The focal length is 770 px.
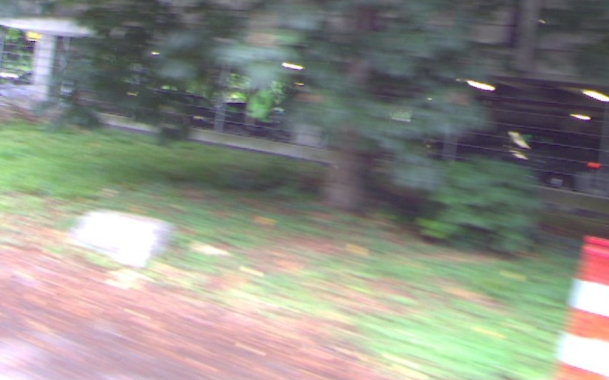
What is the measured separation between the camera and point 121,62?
7.92m

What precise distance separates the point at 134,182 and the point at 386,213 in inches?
114

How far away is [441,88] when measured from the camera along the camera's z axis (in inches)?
256

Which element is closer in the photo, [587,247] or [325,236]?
[325,236]

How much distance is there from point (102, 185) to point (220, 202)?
1312 mm

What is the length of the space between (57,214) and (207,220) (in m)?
1.32

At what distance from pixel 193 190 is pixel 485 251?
333 cm

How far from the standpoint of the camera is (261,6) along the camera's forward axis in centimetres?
543

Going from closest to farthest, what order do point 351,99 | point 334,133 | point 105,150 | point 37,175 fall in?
1. point 334,133
2. point 351,99
3. point 37,175
4. point 105,150

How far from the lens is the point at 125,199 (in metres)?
8.00

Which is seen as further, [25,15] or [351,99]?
[351,99]

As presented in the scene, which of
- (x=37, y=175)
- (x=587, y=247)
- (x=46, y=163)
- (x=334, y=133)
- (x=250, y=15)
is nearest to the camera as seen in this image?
(x=250, y=15)

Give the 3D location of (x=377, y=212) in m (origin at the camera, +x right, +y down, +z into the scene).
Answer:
(0.75, 0.22, 7.75)

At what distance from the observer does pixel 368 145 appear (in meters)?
6.55

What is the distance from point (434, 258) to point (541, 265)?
3.17 feet

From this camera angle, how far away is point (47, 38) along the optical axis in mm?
18513

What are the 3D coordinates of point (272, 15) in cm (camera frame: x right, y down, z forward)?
(-20, -110, 499)

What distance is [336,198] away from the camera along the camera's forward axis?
7929 millimetres

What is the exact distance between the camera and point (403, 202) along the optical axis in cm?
833

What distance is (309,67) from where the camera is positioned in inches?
240

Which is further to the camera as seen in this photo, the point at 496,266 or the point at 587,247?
the point at 587,247

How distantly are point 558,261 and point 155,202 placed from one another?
13.0ft

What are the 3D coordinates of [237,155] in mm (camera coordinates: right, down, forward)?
(-1026, -538, 12294)
